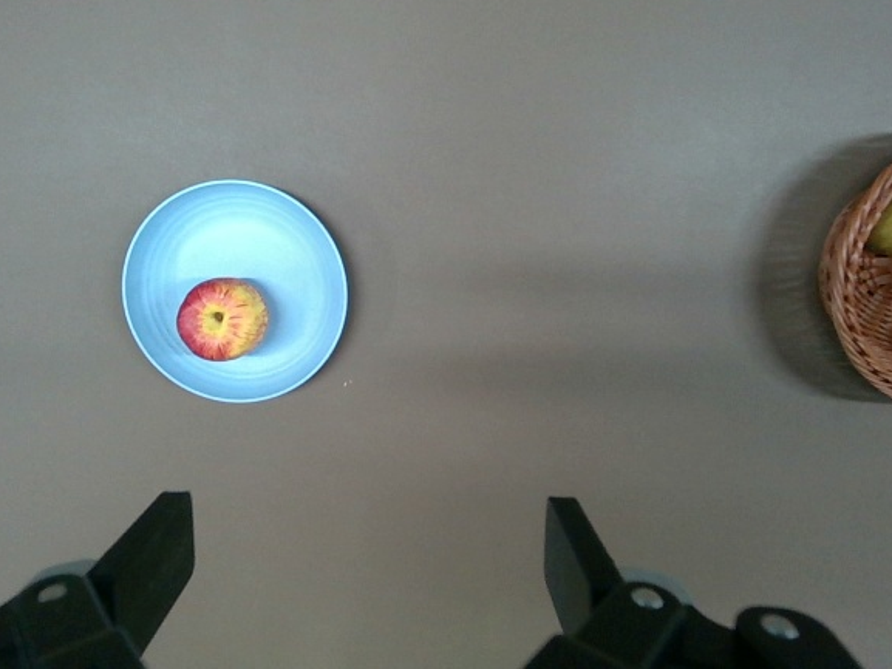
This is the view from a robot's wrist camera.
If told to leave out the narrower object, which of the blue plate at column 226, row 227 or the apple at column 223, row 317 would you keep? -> the blue plate
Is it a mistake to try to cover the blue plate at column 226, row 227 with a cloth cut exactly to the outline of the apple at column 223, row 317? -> yes
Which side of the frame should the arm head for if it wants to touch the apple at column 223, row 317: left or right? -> left
